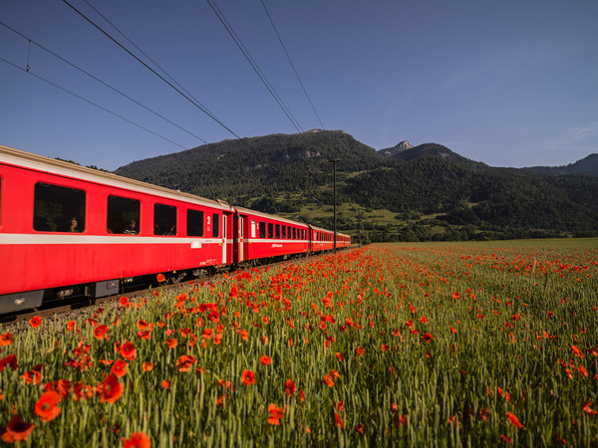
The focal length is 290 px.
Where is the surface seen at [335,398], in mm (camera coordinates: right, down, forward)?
(206, 990, 1656)

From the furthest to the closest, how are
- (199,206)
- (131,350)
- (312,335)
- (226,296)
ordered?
(199,206) > (226,296) > (312,335) > (131,350)

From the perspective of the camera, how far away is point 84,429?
1.31 m

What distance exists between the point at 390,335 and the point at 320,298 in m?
1.77

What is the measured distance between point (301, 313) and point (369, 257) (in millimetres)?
10795

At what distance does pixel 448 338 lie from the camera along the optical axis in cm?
279

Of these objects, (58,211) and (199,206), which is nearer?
(58,211)

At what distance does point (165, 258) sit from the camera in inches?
345

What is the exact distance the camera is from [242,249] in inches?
582

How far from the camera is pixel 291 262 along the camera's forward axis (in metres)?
19.9

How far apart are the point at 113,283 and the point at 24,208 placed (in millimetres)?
2608

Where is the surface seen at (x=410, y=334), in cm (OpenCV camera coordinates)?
(116, 115, 306)

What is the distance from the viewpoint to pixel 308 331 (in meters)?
2.97

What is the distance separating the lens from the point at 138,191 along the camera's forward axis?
7762mm

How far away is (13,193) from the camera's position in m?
5.00

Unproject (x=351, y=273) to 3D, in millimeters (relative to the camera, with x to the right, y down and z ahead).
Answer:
(1466, 1382, 8195)

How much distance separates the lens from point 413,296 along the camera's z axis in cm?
516

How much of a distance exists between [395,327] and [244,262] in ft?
44.7

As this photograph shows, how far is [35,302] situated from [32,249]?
994 mm

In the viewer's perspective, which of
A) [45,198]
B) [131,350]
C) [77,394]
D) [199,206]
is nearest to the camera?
[77,394]

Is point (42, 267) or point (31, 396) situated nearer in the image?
point (31, 396)

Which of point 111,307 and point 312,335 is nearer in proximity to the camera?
point 312,335

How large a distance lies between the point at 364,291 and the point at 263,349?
356cm
